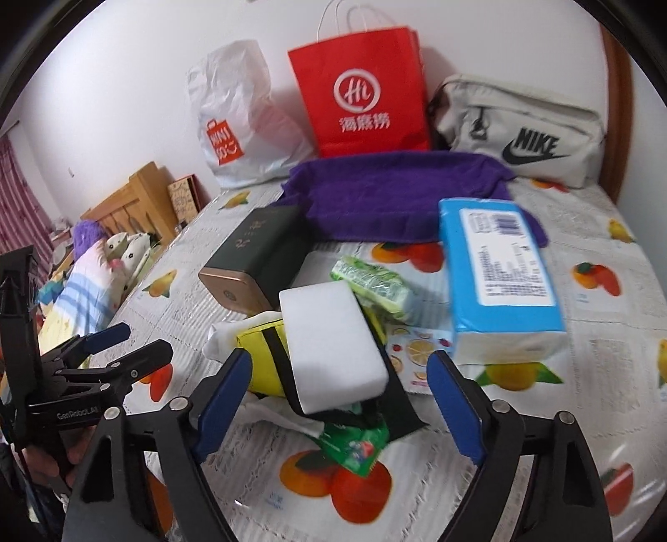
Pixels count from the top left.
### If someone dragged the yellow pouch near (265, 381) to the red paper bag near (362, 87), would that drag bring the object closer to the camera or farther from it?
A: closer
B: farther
B

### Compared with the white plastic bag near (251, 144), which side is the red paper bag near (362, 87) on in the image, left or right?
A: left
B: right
B

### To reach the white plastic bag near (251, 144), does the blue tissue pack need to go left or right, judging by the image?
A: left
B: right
A

